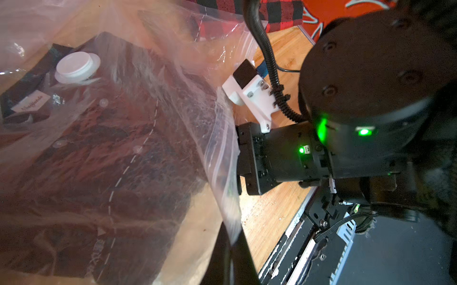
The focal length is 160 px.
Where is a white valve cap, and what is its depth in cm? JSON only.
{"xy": [75, 64], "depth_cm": 21.1}
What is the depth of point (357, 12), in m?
0.39
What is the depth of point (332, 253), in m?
0.30
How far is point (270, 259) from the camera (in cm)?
26.0
